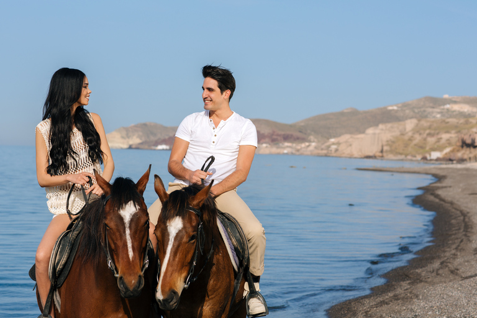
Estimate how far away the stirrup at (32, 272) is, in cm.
501.2
